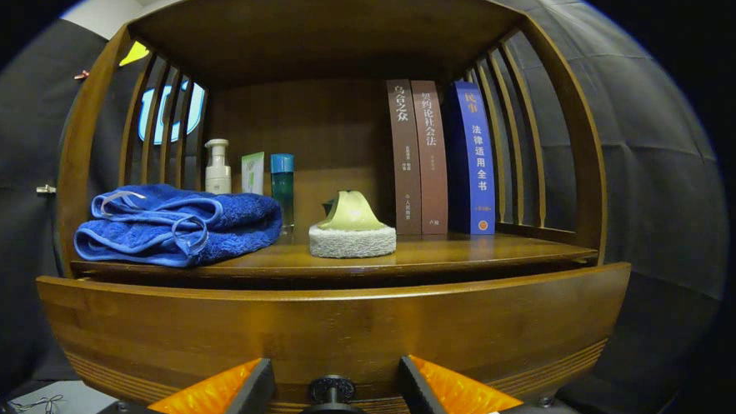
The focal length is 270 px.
Question: Based on this photo, what's the distance between the teal bottle at x=282, y=185 and the white pump bottle at x=217, y=167?
Answer: They're about 11 cm apart.

Question: So how far away from us is the white pump bottle at x=217, y=167 in this picture?
Answer: Estimated at 38 cm.

Question: which is nearer, the teal bottle at x=282, y=185 or the spot at pixel x=212, y=204
Answer: The spot at pixel x=212, y=204, it seems.

Question: Which is further off, the spot at pixel x=313, y=130 or the spot at pixel x=169, y=102?
Answer: That would be the spot at pixel x=313, y=130.

